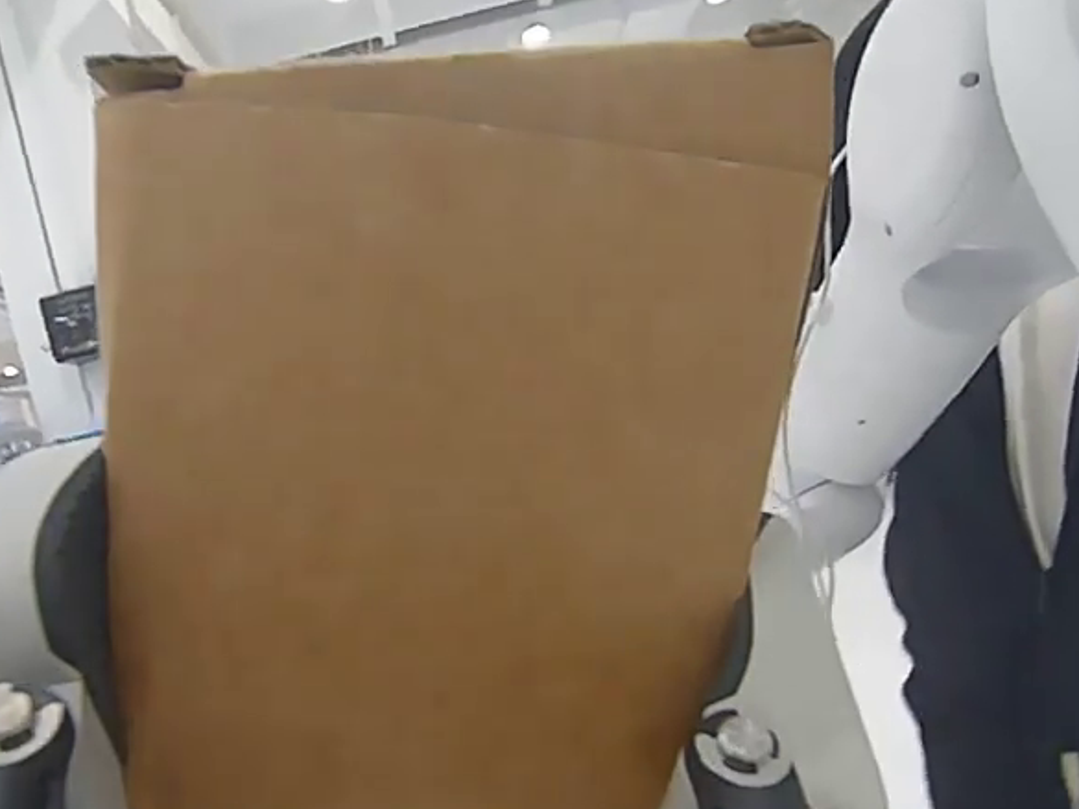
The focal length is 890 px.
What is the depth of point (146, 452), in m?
0.10
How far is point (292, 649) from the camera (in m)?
0.10
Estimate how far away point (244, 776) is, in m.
0.11
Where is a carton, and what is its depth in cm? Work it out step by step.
Position in the image: (452, 426)
Edges: (106, 452), (773, 435)
Apparent size = sqrt((773 - 106)^2 + (452 - 435)^2) = 667 px
True size ≈ 7.7 cm
Distance from the camera = focal length * true size / apparent size = 890 * 7.7 / 667 = 10.3 cm
